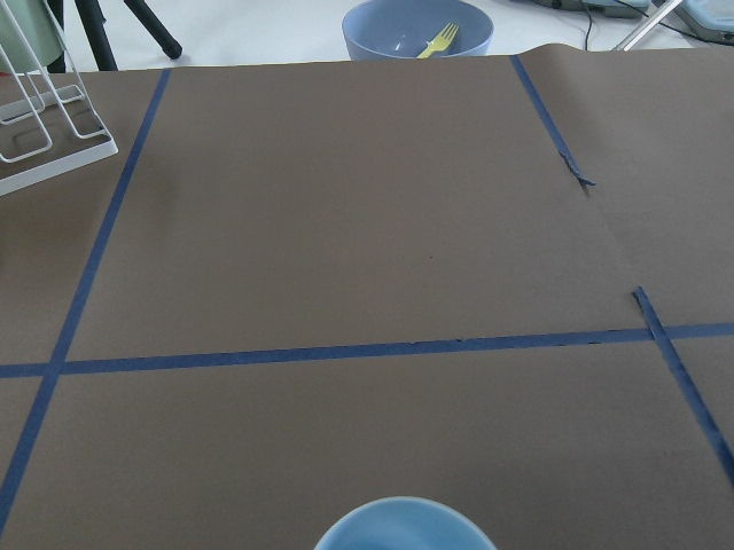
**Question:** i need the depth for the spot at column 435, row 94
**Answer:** 56.4 cm

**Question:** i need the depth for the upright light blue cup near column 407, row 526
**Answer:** 21.9 cm

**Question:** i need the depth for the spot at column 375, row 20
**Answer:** 74.4 cm

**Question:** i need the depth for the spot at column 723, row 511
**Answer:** 28.3 cm

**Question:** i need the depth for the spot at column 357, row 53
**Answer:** 66.2 cm

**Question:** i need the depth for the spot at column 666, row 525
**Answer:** 27.9 cm

